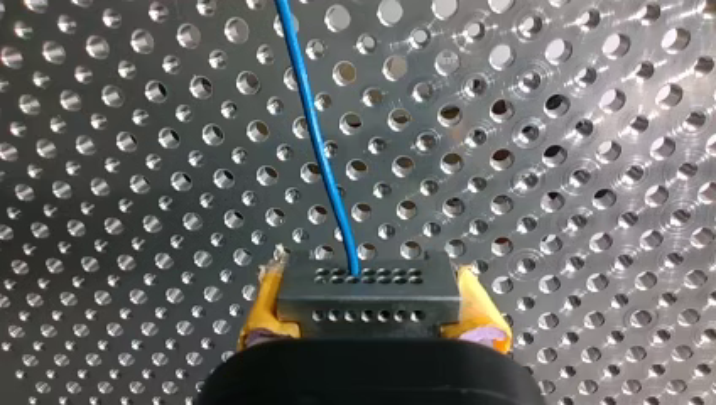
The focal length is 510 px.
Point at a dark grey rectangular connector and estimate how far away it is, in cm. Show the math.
Position in the image: (394, 302)
Edges: (279, 295), (458, 295)
Size in pixels = 458 − 279 = 179 px
Physical size ≈ 4.0 cm
Distance = focal length × physical size / size in pixels = 510 × 4.0 / 179 = 11.4 cm
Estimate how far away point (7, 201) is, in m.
0.25
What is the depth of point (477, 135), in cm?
20.9
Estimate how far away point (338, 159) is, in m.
0.22
